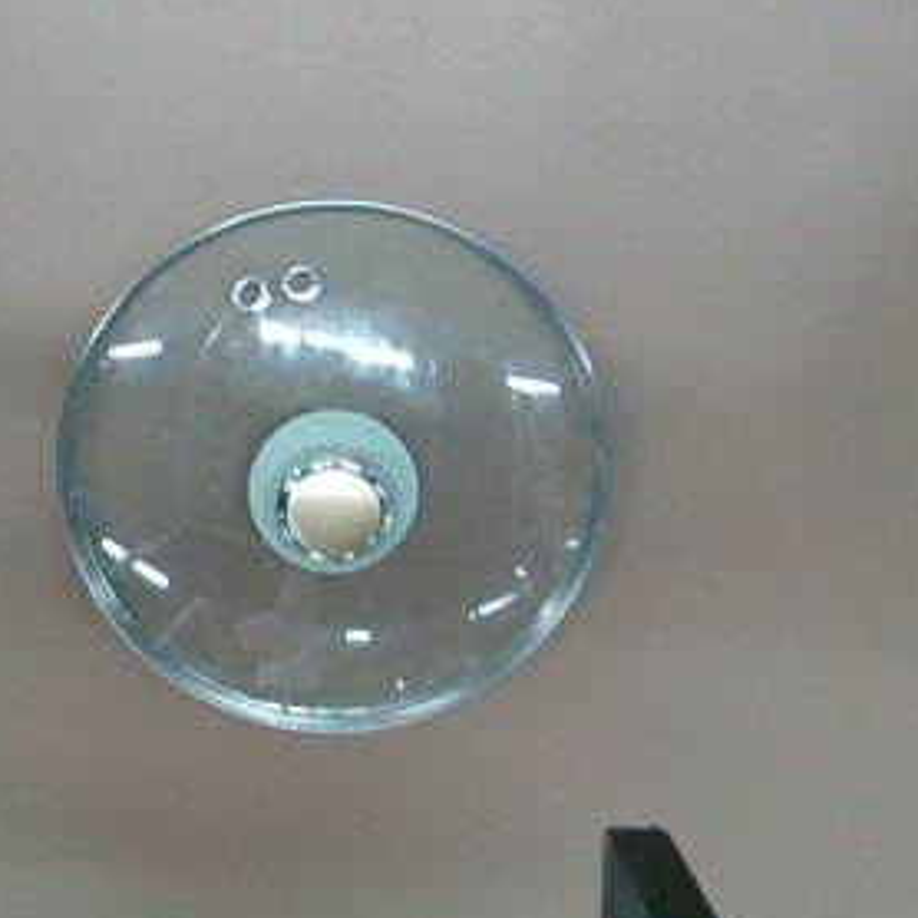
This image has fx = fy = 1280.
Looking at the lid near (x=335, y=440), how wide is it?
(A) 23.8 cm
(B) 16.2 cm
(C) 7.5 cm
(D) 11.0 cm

(A)

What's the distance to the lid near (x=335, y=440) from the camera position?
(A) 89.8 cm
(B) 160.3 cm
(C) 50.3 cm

(C)

